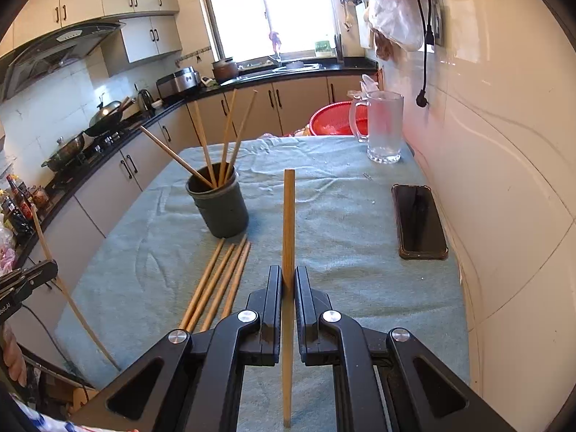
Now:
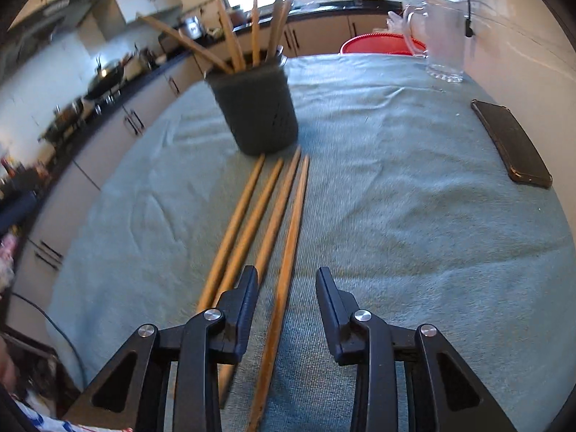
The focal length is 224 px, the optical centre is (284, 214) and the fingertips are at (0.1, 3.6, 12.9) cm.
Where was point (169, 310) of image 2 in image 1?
[162, 329]
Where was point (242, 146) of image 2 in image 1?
[211, 230]
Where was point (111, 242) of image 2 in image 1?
[120, 282]
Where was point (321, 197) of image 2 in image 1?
[252, 271]
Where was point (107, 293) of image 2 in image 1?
[118, 316]
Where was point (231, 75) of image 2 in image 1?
[205, 191]
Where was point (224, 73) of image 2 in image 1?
[202, 185]
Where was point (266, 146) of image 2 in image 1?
[225, 233]
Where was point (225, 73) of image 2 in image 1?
[202, 186]
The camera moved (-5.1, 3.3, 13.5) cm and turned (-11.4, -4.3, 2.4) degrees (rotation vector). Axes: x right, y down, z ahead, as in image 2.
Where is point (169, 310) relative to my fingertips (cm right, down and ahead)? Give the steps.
In image 1: (162, 329)
Lens distortion: too large to triangulate
Depth ≈ 15.4 cm
Right of the camera ≈ -9.5 cm
Down from the camera ≈ 7.9 cm
From the fingertips = (right, down, depth) − fingertips = (-9.5, 7.9, 15.4) − (0.1, 3.6, 12.9) = (-9.6, 4.3, 2.5) cm
Between the fingers? no
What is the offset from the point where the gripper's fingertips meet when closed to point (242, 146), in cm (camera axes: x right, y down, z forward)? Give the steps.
In image 1: (211, 230)
Lens distortion: too large to triangulate
Depth ≈ 23.4 cm
Right of the camera ≈ -4.7 cm
Down from the camera ≈ -7.4 cm
From the fingertips = (right, down, depth) − fingertips = (-4.7, -7.4, 23.4) − (0.1, 3.6, 12.9) = (-4.8, -11.0, 10.5) cm
Between the fingers? no
